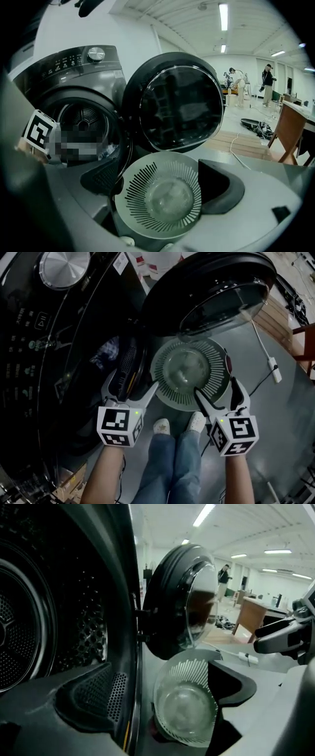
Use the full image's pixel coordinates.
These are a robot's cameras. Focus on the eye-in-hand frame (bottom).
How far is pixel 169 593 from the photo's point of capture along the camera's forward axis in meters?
0.195

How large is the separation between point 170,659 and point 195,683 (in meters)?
0.317

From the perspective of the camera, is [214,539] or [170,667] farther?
[214,539]

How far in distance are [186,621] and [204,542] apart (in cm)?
542.6

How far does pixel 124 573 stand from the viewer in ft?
0.418

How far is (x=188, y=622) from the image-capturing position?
238 millimetres

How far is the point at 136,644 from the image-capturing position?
9.30 inches

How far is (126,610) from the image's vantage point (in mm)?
168

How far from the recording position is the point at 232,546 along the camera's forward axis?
2.548 metres

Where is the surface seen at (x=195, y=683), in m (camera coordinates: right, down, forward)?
(0.217, 0.317, 0.502)

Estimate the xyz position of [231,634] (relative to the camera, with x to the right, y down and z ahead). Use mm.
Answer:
(1123, 101, 1221)

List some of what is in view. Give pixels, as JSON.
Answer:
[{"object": "basket", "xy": [184, 704]}]

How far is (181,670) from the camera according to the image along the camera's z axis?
0.442 meters

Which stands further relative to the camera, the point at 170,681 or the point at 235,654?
the point at 235,654

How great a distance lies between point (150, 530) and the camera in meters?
2.727

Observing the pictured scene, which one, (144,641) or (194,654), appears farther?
(194,654)

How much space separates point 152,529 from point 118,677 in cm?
494.3

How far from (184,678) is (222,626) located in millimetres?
1673
